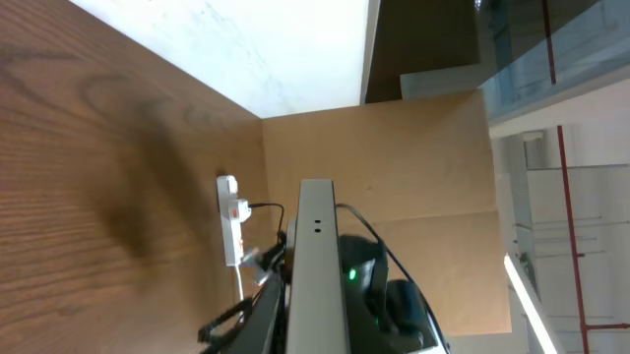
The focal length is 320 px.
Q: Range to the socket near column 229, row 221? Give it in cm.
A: 72.3 centimeters
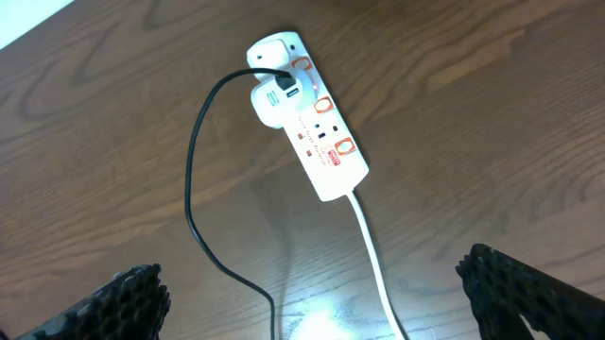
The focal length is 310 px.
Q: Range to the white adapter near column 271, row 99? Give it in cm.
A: 32.6 centimeters
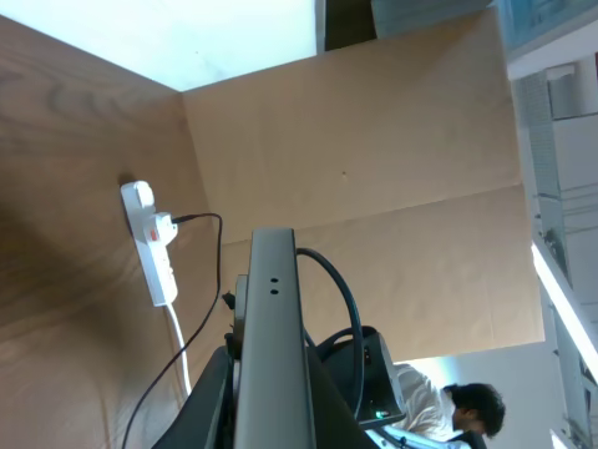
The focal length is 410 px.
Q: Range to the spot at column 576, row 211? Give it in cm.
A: 308.3 centimeters
